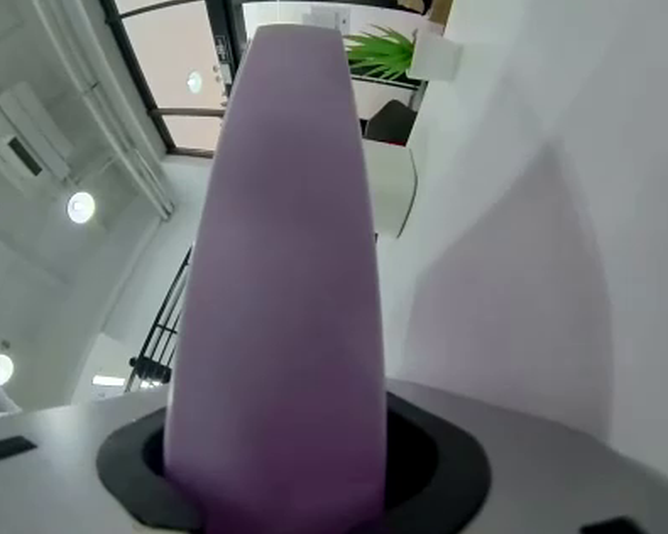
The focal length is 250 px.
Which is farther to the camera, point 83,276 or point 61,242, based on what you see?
point 83,276

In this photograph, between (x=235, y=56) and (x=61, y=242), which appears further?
(x=61, y=242)

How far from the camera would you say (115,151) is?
3343mm

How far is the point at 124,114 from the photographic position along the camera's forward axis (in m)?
2.849

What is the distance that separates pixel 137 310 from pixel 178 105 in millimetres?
3710

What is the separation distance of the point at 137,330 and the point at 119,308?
0.685m

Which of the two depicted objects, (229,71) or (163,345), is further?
(163,345)

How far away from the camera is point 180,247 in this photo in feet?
14.888

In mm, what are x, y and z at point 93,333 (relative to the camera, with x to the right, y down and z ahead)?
(-4190, 1301, 3338)

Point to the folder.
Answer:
(276, 262)

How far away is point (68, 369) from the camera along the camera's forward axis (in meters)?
2.966

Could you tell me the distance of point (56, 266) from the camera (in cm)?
296.7

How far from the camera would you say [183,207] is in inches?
195.64

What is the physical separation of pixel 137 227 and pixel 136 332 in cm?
226.6

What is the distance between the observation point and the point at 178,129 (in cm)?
359.2

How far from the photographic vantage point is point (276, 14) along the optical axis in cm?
196.6

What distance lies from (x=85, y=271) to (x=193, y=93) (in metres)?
4.073

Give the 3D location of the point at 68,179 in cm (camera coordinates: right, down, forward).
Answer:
(-418.7, -133.5, 264.1)
